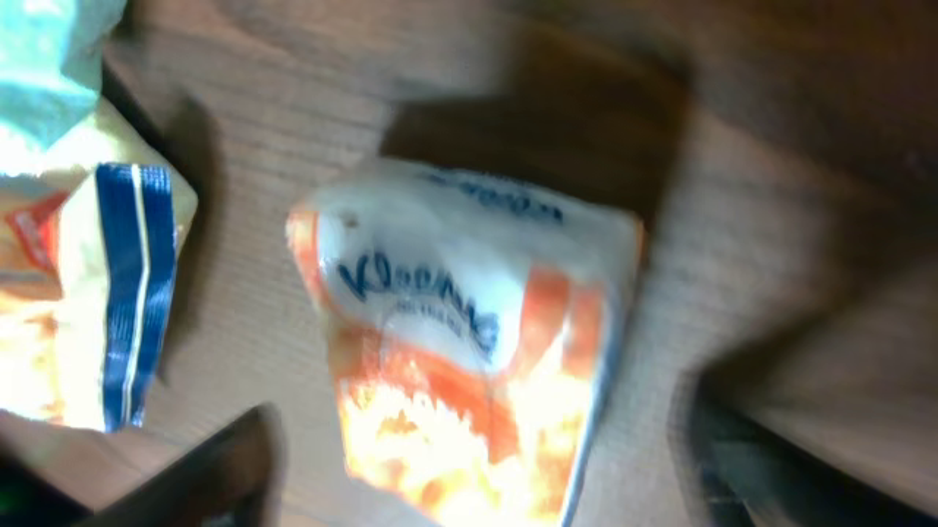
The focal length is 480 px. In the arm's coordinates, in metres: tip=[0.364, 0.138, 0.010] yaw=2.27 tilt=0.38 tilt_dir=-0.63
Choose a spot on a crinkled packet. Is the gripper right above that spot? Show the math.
Crinkled packet: at (95, 217)
Where the gripper would land: (463, 435)
Offset right in the image ≈ -0.082 m
Offset up in the image ≈ 0.036 m
Image right, in the arm's axes = (cos(yaw), sin(yaw)) = (cos(2.27), sin(2.27)) = (-0.644, 0.765)
Image up, in the arm's axes = (-sin(yaw), cos(yaw)) = (-0.765, -0.644)
Move = offset right × image right + offset up × image up = -0.082 × (-0.644, 0.765) + 0.036 × (-0.765, -0.644) = (0.025, -0.086) m
Target = tip + move = (0.364, 0.138) + (0.025, -0.086) = (0.389, 0.052) m
Length of the move = √(0.025² + (-0.086)²) = 0.090 m
Lined up (within 0.02 m)? 0.090 ≥ 0.02, so no
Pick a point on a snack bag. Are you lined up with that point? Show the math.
Snack bag: at (466, 270)
Where the gripper would land: (463, 435)
Offset right in the image ≈ 0.003 m
Offset up in the image ≈ 0.042 m
Image right, in the arm's axes = (cos(yaw), sin(yaw)) = (cos(2.27), sin(2.27)) = (-0.644, 0.765)
Image up, in the arm's axes = (-sin(yaw), cos(yaw)) = (-0.765, -0.644)
Move = offset right × image right + offset up × image up = 0.003 × (-0.644, 0.765) + 0.042 × (-0.765, -0.644) = (-0.034, -0.025) m
Target = tip + move = (0.364, 0.138) + (-0.034, -0.025) = (0.330, 0.113) m
Length of the move = √((-0.034)² + (-0.025)²) = 0.042 m
Lined up (within 0.02 m)? 0.042 ≥ 0.02, so no
